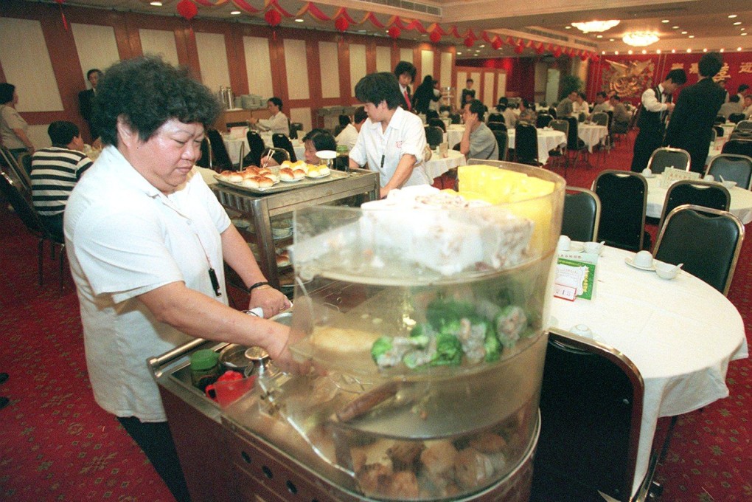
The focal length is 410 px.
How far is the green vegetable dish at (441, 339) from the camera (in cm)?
76.4
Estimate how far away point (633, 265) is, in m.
1.987
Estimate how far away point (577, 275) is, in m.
1.718
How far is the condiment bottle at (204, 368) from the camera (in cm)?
112.8
